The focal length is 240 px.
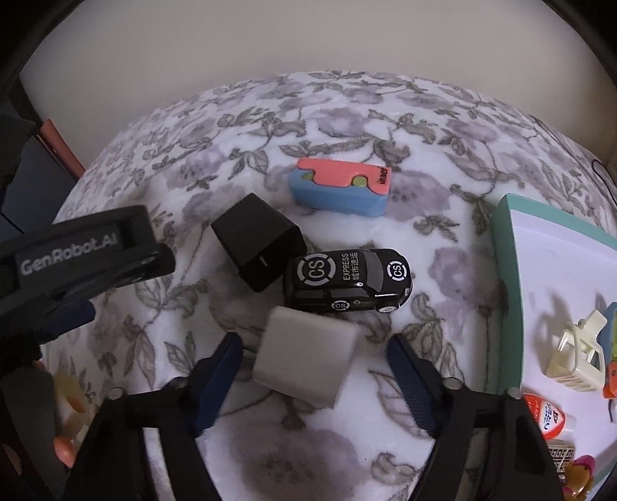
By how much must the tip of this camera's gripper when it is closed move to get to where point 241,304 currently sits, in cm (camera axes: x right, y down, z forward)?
(-4.6, -1.6, 1.7)

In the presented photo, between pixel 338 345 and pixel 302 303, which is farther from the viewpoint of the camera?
pixel 302 303

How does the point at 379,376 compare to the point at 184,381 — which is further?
the point at 379,376

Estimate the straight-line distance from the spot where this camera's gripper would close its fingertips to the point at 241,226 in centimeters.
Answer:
7.8

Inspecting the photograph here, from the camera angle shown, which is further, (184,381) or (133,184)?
(133,184)

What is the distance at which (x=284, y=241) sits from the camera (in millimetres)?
131

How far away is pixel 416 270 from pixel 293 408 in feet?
0.36

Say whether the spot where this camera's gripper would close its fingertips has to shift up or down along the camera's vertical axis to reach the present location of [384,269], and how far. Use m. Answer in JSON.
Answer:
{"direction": "up", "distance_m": 0.038}

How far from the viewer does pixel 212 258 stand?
0.17m

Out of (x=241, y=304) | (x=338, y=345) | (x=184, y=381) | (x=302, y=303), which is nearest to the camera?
(x=184, y=381)

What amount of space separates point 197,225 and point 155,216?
70 mm

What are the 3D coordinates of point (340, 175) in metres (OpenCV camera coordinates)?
(0.019, -0.066, 0.154)

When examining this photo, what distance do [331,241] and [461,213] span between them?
3.96 inches

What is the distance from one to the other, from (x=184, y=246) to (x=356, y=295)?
0.478 feet

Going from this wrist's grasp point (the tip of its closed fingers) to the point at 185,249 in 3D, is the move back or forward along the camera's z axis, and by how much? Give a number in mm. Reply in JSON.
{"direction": "forward", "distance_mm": 45}

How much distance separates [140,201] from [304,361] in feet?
0.87

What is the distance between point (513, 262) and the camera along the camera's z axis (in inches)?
3.91

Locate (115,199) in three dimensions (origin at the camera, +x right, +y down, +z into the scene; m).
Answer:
(-0.289, -0.106, 0.247)

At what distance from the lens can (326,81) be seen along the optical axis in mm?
277

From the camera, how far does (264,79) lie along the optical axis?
328 millimetres

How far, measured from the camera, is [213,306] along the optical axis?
14.9 centimetres

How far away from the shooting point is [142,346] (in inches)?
5.67

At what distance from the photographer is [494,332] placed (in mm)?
111

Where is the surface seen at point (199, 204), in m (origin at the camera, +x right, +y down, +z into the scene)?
(-0.103, -0.062, 0.195)

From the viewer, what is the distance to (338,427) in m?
0.11

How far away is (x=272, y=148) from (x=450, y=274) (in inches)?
7.61

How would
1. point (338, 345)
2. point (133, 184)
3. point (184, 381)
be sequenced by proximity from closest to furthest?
point (184, 381)
point (338, 345)
point (133, 184)
